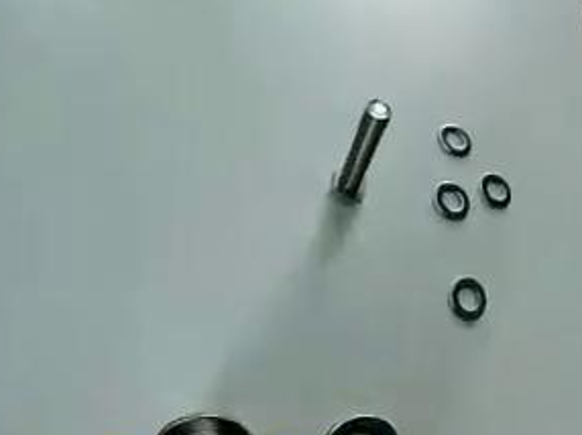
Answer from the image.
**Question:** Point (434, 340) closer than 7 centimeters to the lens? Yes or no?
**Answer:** No

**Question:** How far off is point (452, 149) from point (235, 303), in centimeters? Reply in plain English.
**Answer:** The vector from point (235, 303) to point (452, 149) has a length of 13.9 centimeters.

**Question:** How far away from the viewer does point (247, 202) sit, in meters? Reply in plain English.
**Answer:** The camera sees point (247, 202) at a depth of 0.195 meters.

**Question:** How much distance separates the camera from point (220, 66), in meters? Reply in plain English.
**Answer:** Point (220, 66) sits 0.228 meters from the camera.

